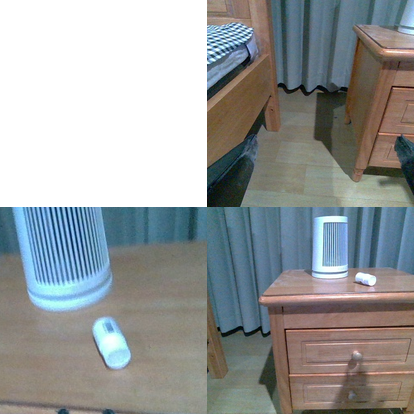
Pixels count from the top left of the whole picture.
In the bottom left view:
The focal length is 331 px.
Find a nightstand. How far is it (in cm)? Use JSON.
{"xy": [205, 335], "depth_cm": 39.7}
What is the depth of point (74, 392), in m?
0.360
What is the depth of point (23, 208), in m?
0.433
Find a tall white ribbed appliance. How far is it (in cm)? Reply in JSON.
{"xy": [57, 228], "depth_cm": 43.6}
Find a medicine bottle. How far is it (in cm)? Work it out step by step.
Pixel: (111, 343)
Edges: (98, 349), (124, 336)
Size in the image = √((124 - 98)² + (349 - 336)²) = 29 px
Real size ≈ 3.2 cm
Distance from the camera = focal length × real size / size in the image = 331 × 3.2 / 29 = 36.5 cm
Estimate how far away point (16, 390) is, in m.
0.386
